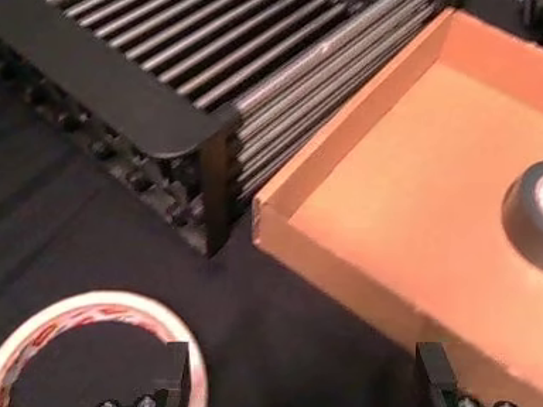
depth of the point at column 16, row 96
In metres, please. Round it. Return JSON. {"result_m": 0.35}
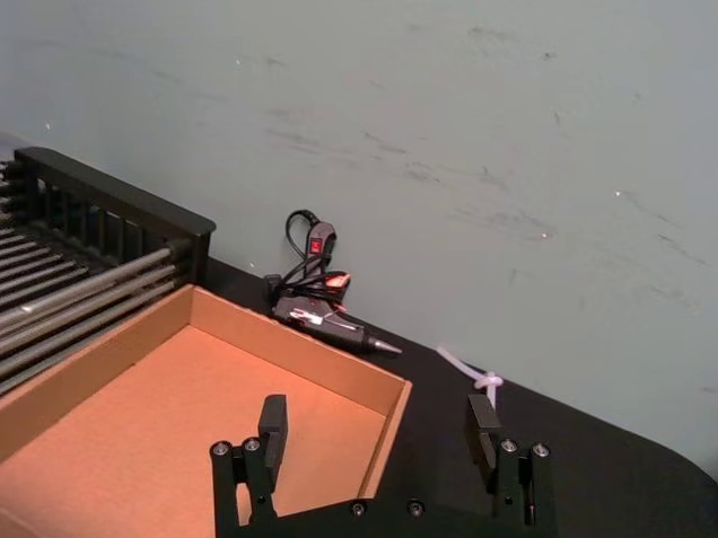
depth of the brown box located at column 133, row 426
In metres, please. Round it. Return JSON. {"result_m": 0.28}
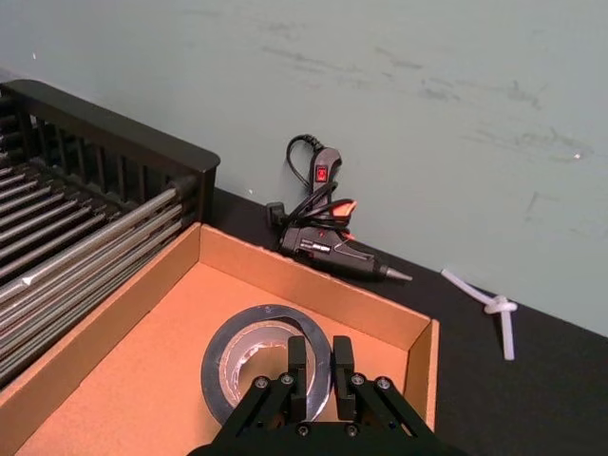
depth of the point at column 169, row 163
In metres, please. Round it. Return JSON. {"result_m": 0.28}
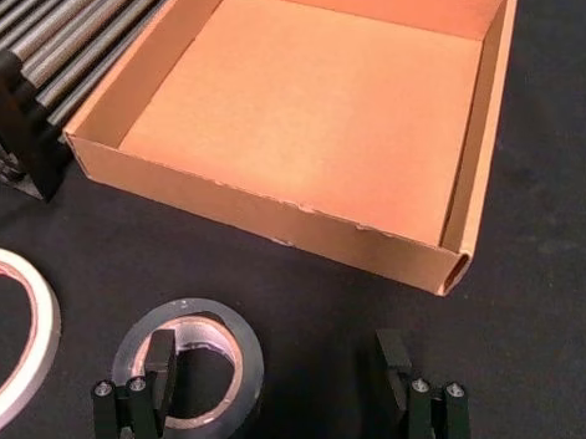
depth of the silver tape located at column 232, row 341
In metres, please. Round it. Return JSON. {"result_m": 0.21}
